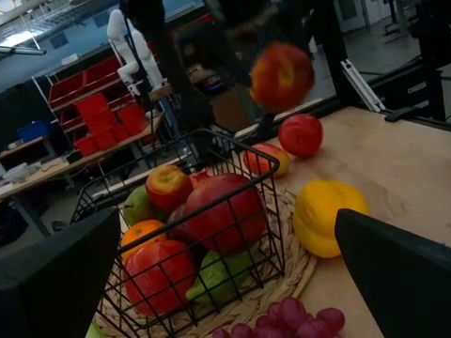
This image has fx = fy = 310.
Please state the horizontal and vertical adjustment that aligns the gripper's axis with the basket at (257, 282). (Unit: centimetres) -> Right by 4 centimetres / down by 17 centimetres
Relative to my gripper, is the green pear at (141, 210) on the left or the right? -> Left
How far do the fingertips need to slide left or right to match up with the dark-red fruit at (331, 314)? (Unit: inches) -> Right by 3 inches
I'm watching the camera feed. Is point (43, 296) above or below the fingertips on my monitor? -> Below
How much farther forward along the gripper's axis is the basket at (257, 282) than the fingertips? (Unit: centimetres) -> Approximately 17 centimetres
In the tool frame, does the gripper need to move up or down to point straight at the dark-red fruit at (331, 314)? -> Down
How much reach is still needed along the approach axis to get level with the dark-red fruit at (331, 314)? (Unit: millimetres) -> Approximately 87 millimetres
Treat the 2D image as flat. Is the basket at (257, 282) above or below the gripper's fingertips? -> Below
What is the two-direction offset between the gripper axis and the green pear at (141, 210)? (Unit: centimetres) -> Left by 11 centimetres / down by 15 centimetres
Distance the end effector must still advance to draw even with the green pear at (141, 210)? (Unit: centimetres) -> Approximately 29 centimetres
